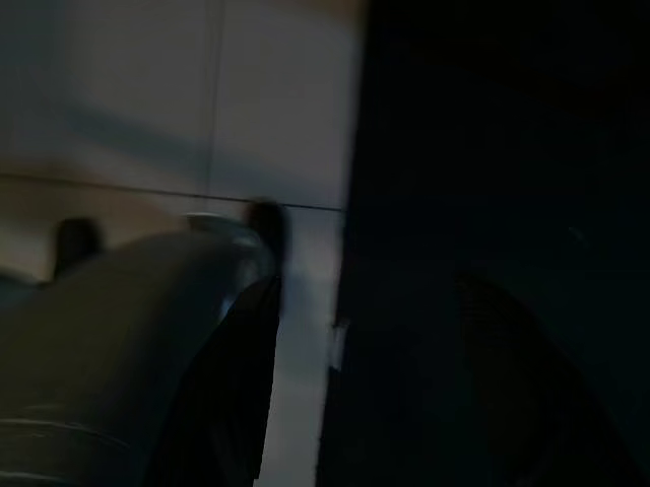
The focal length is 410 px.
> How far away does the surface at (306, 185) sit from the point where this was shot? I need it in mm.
609
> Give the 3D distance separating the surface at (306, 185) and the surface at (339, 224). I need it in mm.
77
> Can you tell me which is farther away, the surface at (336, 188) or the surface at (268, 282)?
surface at (336, 188)
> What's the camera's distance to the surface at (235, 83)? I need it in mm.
599
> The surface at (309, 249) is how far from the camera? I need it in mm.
614
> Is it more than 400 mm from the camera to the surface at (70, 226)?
yes
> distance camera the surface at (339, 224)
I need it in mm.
612
